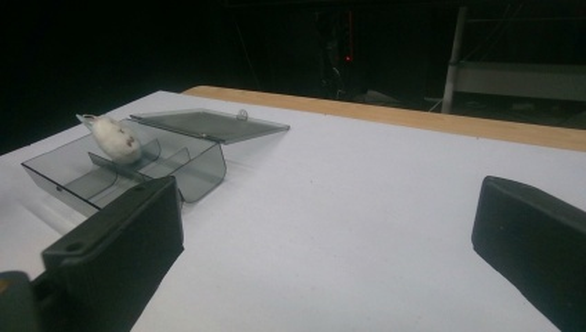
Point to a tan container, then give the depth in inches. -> I can't see the tan container here.
For this image, determine the depth of pixel (x=531, y=47). -> 63.9in
What's the length of the vector from pixel (x=307, y=137) to pixel (x=162, y=67)? -> 38.5in
